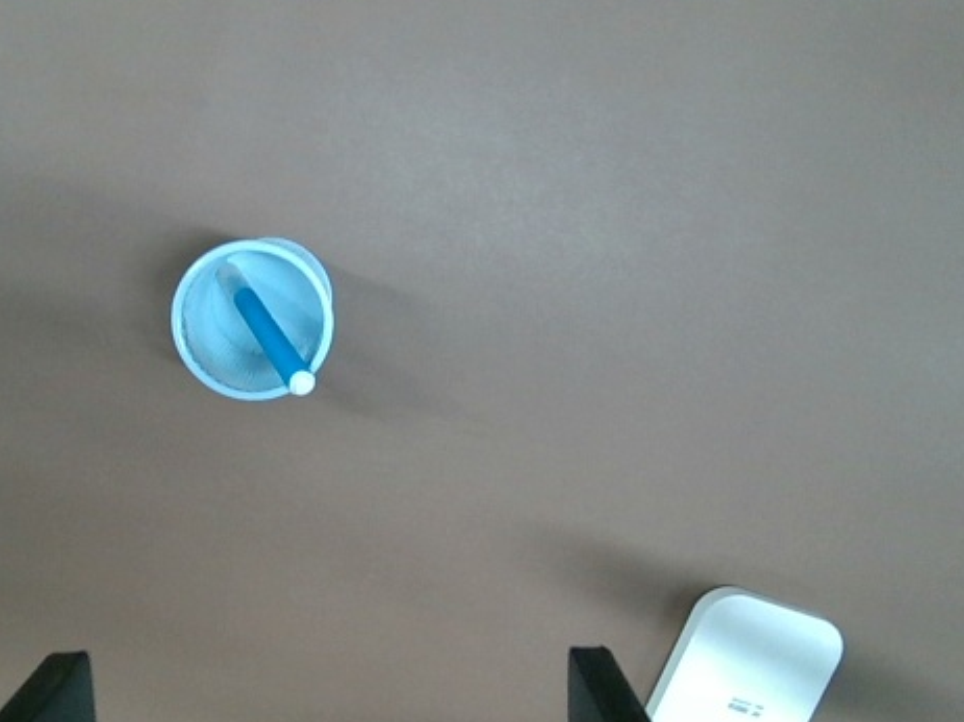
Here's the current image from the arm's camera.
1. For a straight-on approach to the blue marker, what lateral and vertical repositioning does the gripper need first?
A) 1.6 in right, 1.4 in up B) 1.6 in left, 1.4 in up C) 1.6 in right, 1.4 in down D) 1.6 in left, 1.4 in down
B
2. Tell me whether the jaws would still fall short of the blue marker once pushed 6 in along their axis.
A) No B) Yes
B
